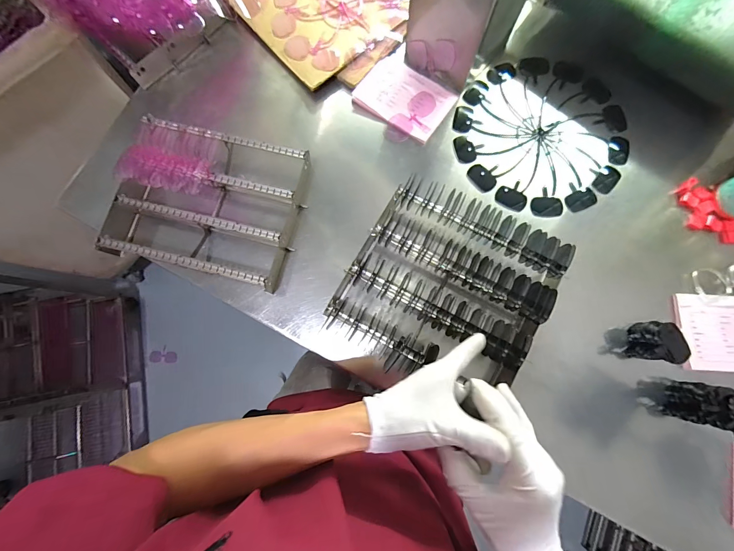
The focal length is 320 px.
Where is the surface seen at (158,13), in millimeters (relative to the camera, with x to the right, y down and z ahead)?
(-392, -491, 598)

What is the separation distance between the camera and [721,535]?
2.999ft

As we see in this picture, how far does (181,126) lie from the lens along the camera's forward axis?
0.58 metres

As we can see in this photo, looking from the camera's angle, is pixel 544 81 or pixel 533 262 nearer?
pixel 533 262

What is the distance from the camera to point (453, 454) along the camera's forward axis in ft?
0.98

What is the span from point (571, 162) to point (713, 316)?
0.35 metres

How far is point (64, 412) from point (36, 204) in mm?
674

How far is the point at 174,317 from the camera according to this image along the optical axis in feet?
4.56

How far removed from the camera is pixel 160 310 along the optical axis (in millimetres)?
1376

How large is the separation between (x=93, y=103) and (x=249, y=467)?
1028 millimetres

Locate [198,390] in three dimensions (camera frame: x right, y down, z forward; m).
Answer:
(-0.773, 0.528, 1.461)

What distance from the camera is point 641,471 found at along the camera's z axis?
41.43 inches

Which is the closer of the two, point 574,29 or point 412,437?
point 412,437

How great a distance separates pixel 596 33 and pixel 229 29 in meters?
0.72

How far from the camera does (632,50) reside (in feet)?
1.87

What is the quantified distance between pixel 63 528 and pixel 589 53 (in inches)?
37.44

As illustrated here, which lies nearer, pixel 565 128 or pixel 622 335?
pixel 622 335

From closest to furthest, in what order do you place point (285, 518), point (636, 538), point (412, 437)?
point (285, 518) < point (412, 437) < point (636, 538)

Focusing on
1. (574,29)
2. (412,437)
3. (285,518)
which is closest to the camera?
(285,518)

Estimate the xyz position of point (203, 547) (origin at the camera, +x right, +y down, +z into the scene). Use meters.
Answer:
(-0.106, 0.176, 0.207)

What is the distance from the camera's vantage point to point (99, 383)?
125.0cm

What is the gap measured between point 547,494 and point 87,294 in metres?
1.49

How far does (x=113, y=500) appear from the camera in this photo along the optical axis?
243 mm
